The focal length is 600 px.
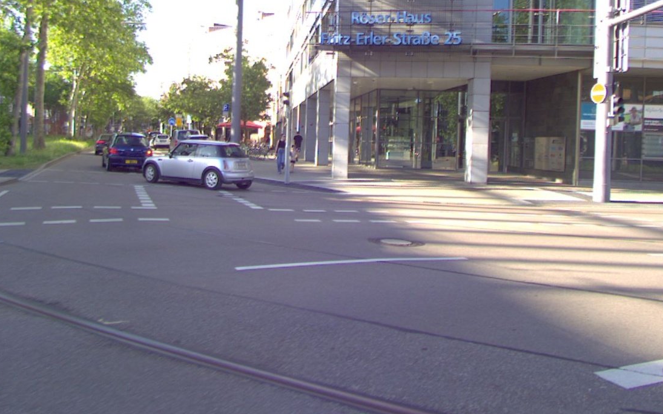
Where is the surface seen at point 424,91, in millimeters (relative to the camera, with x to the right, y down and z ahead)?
(4474, -5409, 29168)

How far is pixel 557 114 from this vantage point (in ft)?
84.2

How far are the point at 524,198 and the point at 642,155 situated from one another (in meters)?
7.83

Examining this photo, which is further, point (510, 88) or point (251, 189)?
point (510, 88)

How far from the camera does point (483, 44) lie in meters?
21.6

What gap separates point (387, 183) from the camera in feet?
72.5

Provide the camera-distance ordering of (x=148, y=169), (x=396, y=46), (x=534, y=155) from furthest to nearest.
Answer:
(x=534, y=155) → (x=396, y=46) → (x=148, y=169)

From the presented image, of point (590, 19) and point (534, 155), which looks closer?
point (590, 19)

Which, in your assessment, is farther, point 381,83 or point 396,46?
point 381,83

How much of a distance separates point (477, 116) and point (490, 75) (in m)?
1.53

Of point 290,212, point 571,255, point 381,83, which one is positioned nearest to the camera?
point 571,255

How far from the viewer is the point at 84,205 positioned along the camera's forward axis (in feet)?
37.9

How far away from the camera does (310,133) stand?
116ft

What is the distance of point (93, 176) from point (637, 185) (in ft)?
66.9

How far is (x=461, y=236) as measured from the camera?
9657 mm

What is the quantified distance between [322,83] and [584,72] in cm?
1119

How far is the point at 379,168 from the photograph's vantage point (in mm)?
28303

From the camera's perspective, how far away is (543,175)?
88.2 ft

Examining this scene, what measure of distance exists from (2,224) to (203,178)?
8.28m

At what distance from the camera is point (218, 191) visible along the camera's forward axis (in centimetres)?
1714

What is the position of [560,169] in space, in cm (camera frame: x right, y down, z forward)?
(932, -152, 2527)

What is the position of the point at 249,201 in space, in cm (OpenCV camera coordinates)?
(-197, -12, 1432)

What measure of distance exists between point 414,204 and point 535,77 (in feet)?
47.6
